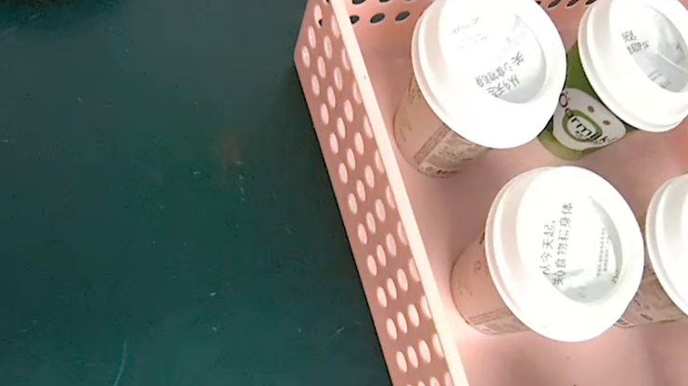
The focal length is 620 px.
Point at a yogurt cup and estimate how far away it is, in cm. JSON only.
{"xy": [486, 48], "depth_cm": 27.8}
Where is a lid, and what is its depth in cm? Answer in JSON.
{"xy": [640, 40], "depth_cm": 31.0}
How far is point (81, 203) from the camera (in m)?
0.271
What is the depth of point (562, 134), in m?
0.350
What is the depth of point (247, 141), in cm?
30.5
